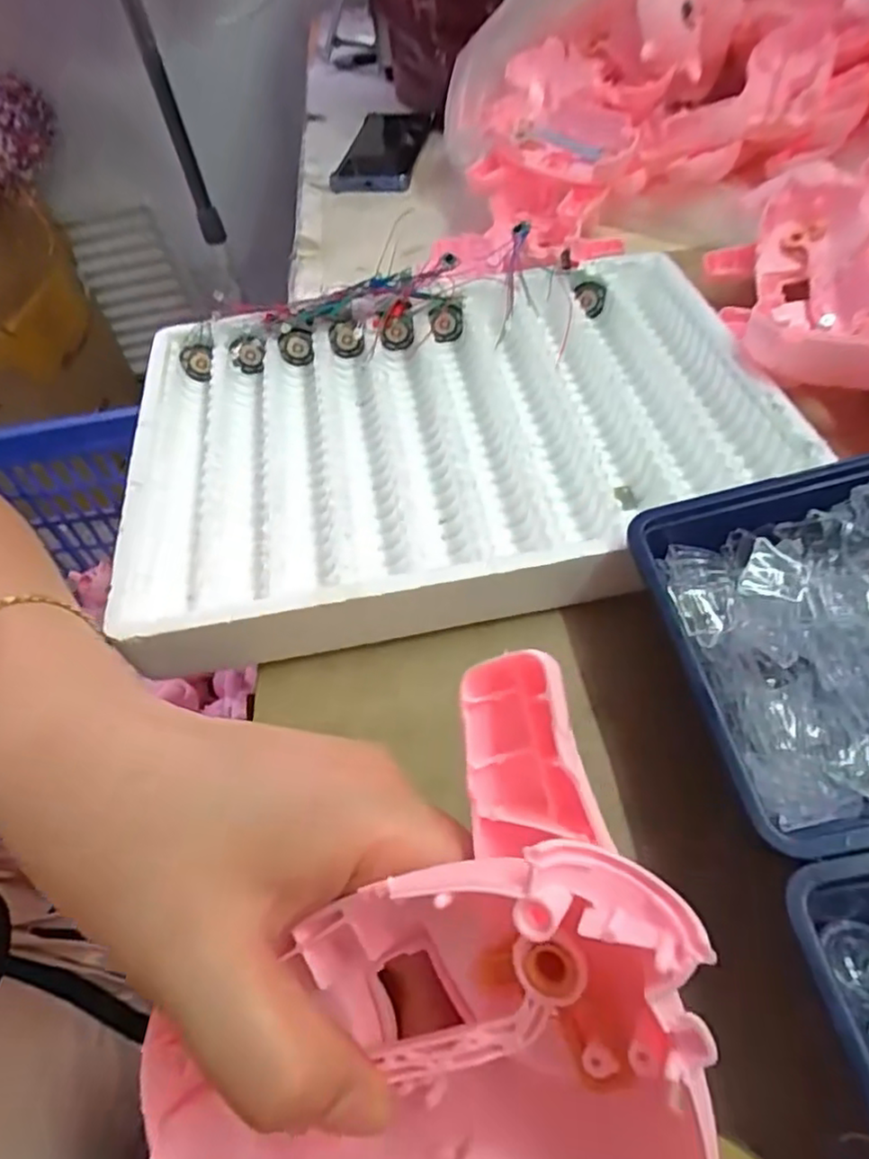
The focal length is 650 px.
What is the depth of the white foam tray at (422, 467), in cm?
37.2
